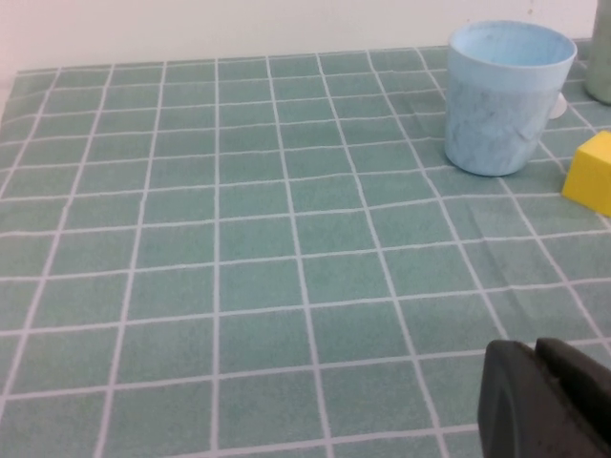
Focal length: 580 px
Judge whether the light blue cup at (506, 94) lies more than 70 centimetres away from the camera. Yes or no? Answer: no
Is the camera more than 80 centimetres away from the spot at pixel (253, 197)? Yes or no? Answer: no
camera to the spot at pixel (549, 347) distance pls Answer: approx. 10.9 centimetres
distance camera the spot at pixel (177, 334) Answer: approx. 29.7 centimetres
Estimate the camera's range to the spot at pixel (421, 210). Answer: approx. 37.8 centimetres
